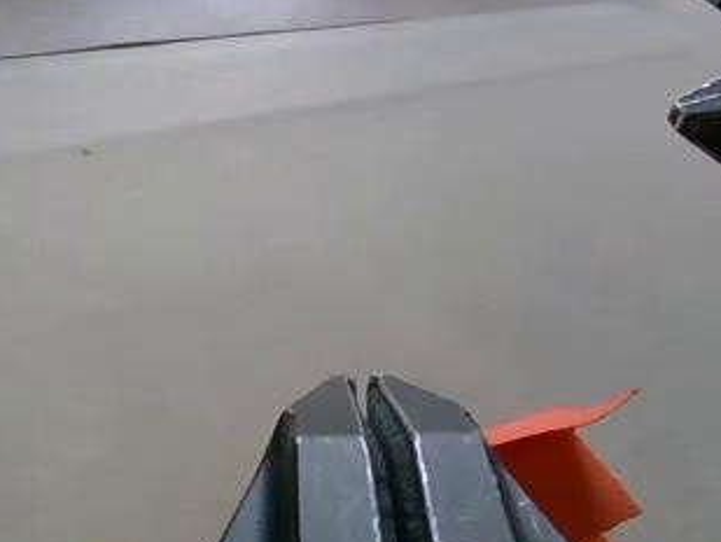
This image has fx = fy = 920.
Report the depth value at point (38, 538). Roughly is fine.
19 cm, roughly.
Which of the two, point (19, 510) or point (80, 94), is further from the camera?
Point (80, 94) is more distant.
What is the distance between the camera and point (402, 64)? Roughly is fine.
It's about 42 cm away.
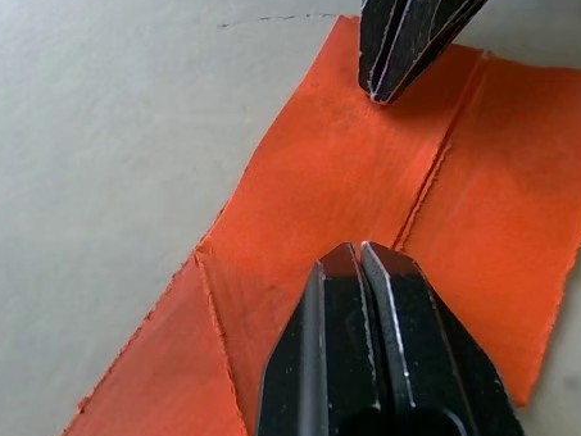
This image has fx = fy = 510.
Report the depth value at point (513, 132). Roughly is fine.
12 cm, roughly.
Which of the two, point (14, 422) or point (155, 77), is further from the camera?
Point (155, 77) is more distant.
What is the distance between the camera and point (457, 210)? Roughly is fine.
It's about 11 cm away.
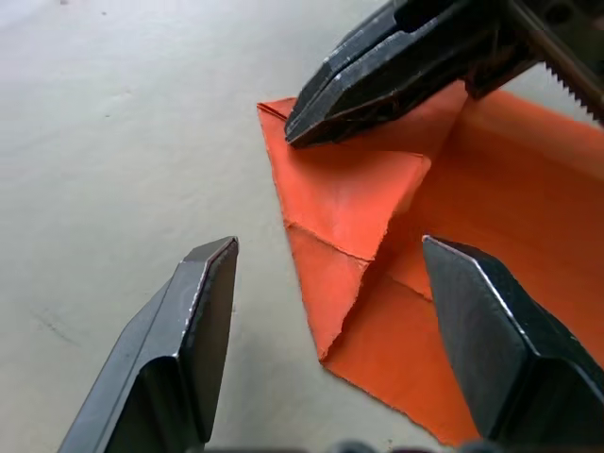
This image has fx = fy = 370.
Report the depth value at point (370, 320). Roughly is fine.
10 cm, roughly.
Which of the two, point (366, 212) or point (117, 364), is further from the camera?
Point (366, 212) is more distant.
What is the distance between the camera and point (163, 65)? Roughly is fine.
It's about 16 cm away.
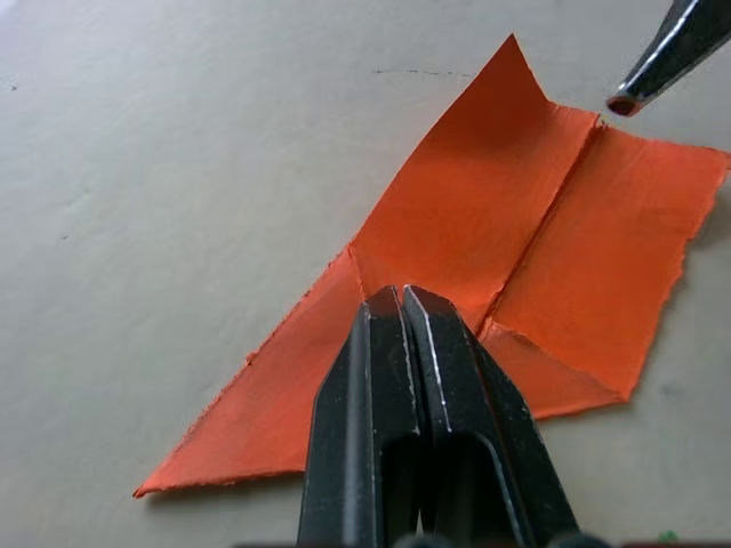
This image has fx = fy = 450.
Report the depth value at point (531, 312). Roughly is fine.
11 cm, roughly.
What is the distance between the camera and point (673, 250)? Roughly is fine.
It's about 11 cm away.
